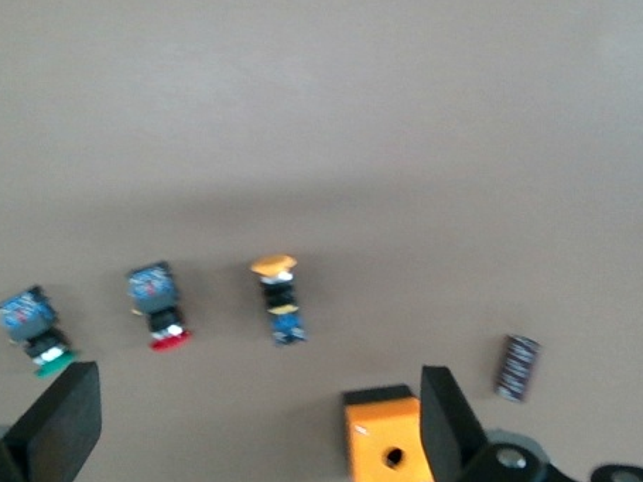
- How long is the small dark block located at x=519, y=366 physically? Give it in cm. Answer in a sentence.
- Measured along its longest side, the small dark block located at x=519, y=366 is about 6.7 cm.
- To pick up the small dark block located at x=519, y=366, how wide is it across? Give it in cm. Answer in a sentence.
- From the image, the width of the small dark block located at x=519, y=366 is estimated at 3.6 cm.
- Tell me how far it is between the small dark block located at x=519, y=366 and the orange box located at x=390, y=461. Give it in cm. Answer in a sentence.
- The 3D distance between the small dark block located at x=519, y=366 and the orange box located at x=390, y=461 comes to 16.1 cm.
